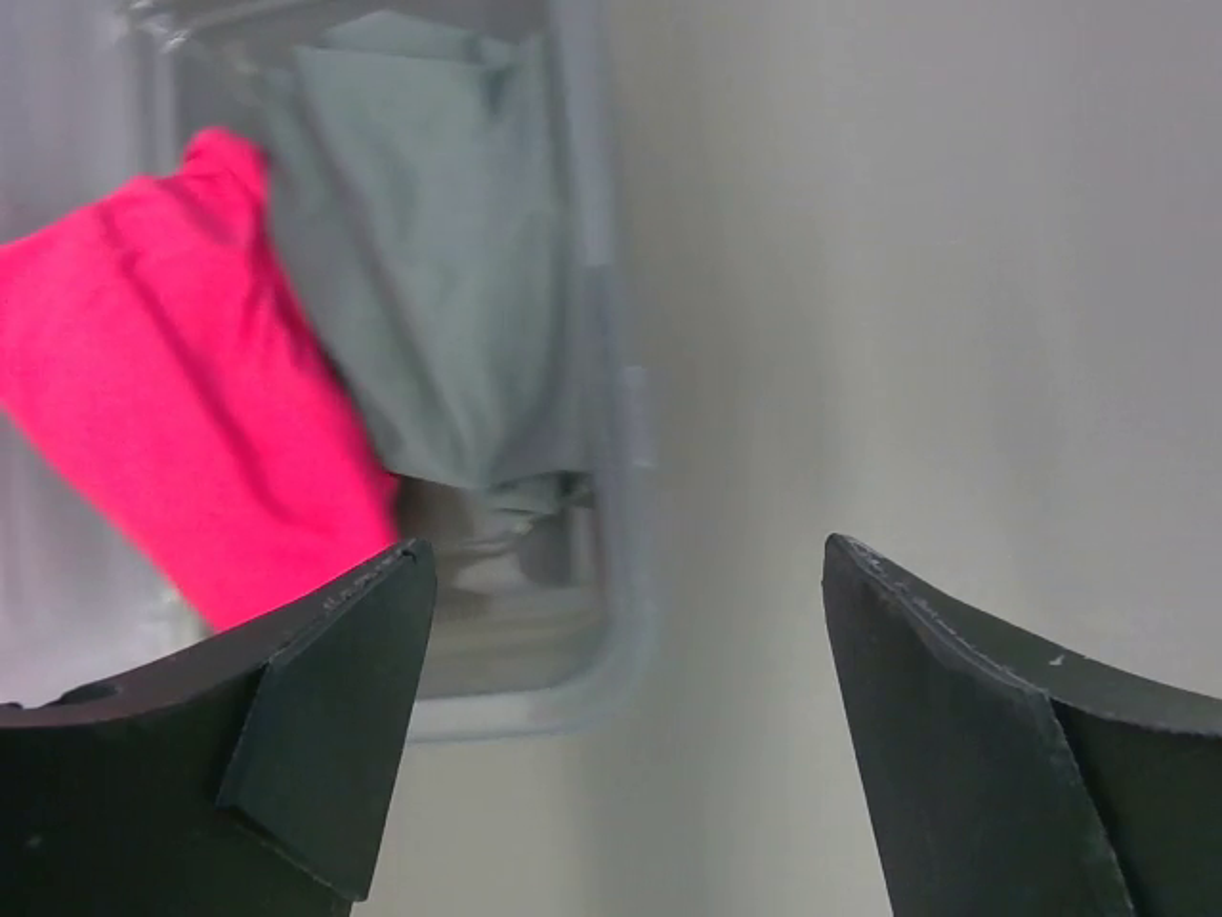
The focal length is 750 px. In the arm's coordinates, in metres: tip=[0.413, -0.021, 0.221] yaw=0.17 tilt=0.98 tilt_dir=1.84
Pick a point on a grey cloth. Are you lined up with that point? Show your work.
Grey cloth: pixel (417, 209)
Going straight down, the gripper lands at: (698, 544)
Offset right in the image ≈ -0.137 m
Offset up in the image ≈ 0.169 m
Image right, in the arm's axes = (cos(yaw), sin(yaw)) = (cos(0.17), sin(0.17)) = (0.986, 0.169)
Image up, in the arm's axes = (-sin(yaw), cos(yaw)) = (-0.169, 0.986)
Move = offset right · image right + offset up · image up = -0.137 · (0.986, 0.169) + 0.169 · (-0.169, 0.986) = (-0.164, 0.143) m
New position = tip + move = (0.413, -0.021) + (-0.164, 0.143) = (0.249, 0.122) m
Distance to move = √((-0.164)² + 0.143²) = 0.218 m
Lined up (within 0.02 m)? 0.218 ≥ 0.02, so no
